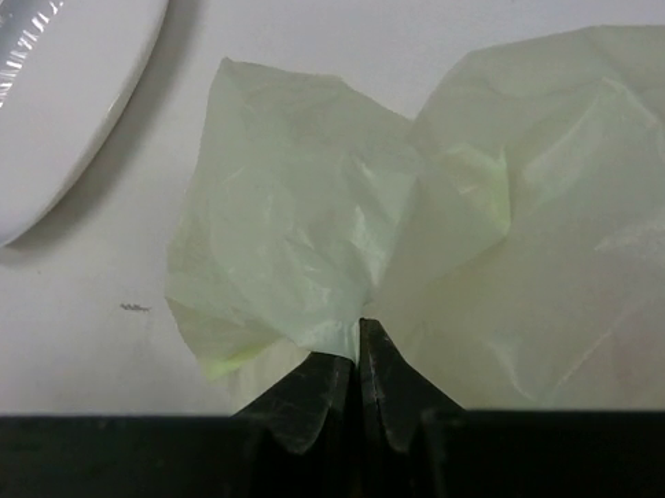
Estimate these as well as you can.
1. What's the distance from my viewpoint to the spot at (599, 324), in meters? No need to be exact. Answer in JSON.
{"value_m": 0.26}
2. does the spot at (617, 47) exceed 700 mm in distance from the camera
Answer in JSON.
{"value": false}
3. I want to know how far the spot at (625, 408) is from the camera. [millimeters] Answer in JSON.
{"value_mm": 247}
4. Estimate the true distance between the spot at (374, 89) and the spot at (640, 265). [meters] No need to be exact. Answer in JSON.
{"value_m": 0.19}
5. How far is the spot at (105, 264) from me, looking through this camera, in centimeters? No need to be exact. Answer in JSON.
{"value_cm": 42}
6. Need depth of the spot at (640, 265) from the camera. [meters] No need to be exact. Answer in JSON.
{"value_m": 0.26}
